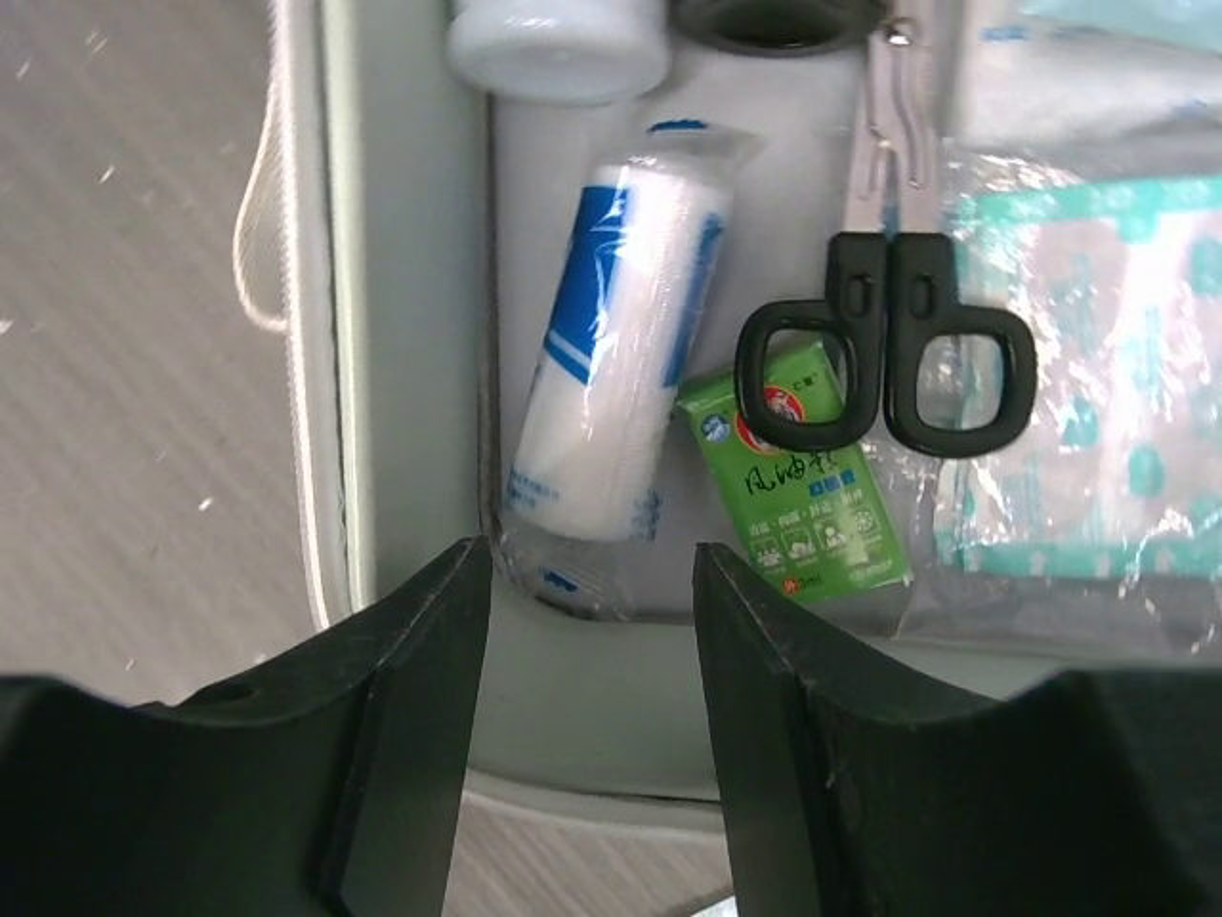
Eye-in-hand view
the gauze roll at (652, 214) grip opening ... 3.0 centimetres
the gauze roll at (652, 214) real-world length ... 8.0 centimetres
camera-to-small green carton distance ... 17.7 centimetres
